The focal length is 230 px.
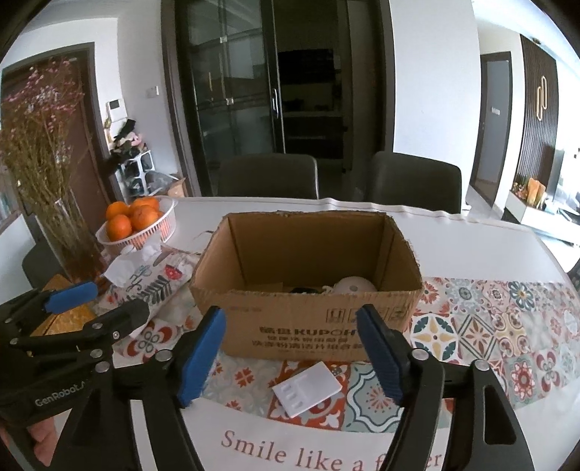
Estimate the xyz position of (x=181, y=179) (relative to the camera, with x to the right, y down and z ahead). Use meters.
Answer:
(-0.870, -0.457, 1.681)

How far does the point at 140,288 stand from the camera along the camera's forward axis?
1.101ft

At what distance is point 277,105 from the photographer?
136.3 cm

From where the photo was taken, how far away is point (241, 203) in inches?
27.67

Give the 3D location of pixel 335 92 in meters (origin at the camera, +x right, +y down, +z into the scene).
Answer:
(0.588, -1.892, 2.587)

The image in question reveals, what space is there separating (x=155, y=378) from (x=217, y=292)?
14.4cm

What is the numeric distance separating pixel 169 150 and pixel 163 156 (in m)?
0.092

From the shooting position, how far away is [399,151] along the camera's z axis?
125.5 centimetres

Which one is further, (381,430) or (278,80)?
(278,80)

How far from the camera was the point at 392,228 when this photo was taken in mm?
280

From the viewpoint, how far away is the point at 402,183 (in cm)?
75.4

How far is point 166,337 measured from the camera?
1.050ft

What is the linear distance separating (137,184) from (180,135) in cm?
55.8

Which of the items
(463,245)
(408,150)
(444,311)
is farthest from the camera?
(408,150)

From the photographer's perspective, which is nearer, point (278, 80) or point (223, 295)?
point (223, 295)

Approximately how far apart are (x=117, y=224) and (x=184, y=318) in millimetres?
303

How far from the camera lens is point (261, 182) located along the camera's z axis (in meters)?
0.758

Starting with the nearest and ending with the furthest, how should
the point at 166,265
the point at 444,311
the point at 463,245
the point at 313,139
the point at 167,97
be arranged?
the point at 444,311 < the point at 166,265 < the point at 463,245 < the point at 167,97 < the point at 313,139

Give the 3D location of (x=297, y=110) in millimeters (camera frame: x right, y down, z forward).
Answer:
(100, -1740, 2878)

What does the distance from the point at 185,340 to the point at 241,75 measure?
66.88 inches

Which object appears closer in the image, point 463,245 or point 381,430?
point 381,430

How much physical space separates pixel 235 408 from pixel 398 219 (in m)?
0.566

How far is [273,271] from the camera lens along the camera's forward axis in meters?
0.376
